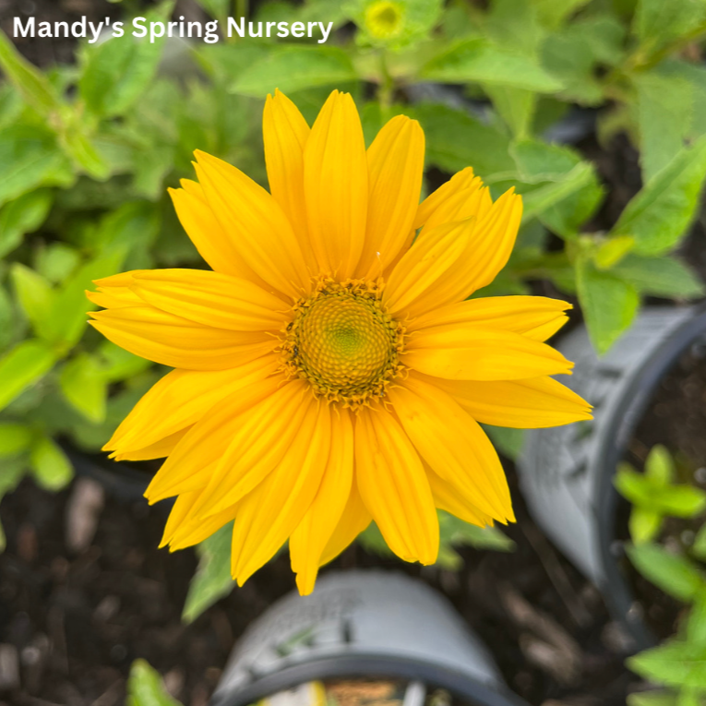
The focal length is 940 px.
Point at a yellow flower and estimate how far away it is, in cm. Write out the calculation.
Location: (332, 350)
Edge pixels: (240, 582), (417, 125)
Span in pixels = √((417 − 240)² + (582 − 125)²) = 490 px
True span ≈ 7.5 cm
Distance from the camera = focal length × true span ÷ span in pixels = 940 × 7.5 ÷ 490 = 14.4 cm
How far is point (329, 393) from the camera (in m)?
0.156
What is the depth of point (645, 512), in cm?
21.0
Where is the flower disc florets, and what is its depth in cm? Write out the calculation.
Location: (344, 341)
Edge pixels: (323, 279), (364, 403)
Span in pixels = √((364 − 323)² + (403 − 279)²) = 131 px
True span ≈ 2.2 cm
Distance from the camera = focal length × true span ÷ span in pixels = 940 × 2.2 ÷ 131 = 15.8 cm
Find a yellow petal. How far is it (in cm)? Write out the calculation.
Location: (179, 340)
Edge pixels: (90, 323), (268, 353)
Span in pixels = √((268 − 90)² + (353 − 323)²) = 181 px
True span ≈ 2.7 cm
Distance from the camera = focal length × true span ÷ span in pixels = 940 × 2.7 ÷ 181 = 14.0 cm
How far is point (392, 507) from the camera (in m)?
0.144
